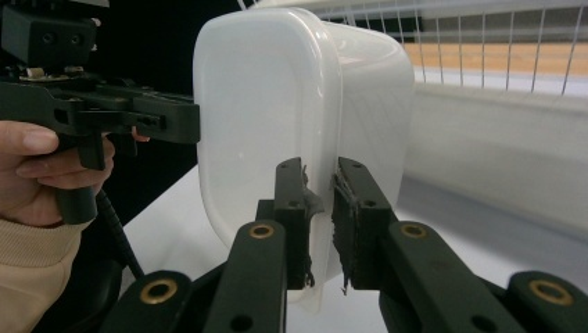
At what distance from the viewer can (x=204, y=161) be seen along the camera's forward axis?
19.9 centimetres

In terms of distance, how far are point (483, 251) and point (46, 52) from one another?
37.0 centimetres

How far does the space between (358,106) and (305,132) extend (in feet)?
0.109

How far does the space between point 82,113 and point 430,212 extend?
0.987ft

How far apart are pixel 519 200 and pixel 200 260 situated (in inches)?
13.92

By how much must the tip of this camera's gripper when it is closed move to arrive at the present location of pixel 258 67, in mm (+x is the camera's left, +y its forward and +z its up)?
(25, 25, 54)

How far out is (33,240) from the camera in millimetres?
243

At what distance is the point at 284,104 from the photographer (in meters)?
0.123

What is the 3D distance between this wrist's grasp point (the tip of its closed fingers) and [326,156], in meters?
0.016

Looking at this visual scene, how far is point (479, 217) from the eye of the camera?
278mm

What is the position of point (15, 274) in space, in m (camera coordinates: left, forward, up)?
(0.223, 0.241, -0.086)

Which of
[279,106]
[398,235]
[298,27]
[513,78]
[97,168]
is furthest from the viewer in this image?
[513,78]

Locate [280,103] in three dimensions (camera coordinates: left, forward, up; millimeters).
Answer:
(5, 126, 27)

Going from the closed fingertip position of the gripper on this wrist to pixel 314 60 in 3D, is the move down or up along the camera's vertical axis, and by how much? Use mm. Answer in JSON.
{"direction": "up", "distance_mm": 44}

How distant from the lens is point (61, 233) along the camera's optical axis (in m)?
0.256

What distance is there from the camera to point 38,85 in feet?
0.622

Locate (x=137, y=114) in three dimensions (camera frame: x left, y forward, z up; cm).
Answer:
(9.9, 19.2, 3.4)

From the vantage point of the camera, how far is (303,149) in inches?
4.40

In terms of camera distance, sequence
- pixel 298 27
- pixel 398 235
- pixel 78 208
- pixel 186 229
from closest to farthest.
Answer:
pixel 398 235, pixel 298 27, pixel 78 208, pixel 186 229

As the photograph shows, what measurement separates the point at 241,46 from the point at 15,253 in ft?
0.822

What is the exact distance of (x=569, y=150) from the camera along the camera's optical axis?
27.1 cm

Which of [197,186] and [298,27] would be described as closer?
[298,27]

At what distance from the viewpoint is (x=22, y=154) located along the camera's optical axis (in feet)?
0.617

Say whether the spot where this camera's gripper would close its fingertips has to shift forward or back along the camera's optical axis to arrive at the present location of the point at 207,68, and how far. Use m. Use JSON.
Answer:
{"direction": "forward", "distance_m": 0.065}

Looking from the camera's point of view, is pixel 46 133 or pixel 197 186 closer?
pixel 46 133

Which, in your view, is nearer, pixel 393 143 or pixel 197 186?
pixel 393 143

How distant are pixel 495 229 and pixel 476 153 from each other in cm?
8.4
